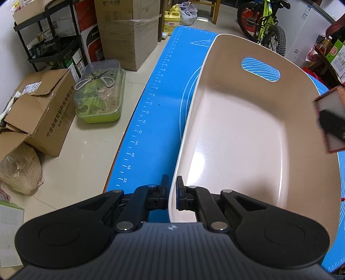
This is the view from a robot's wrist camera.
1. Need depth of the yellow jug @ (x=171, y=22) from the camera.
1117 mm
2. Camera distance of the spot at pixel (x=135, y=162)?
229 mm
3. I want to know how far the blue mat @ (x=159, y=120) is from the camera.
267 mm
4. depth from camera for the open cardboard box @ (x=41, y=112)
500 mm
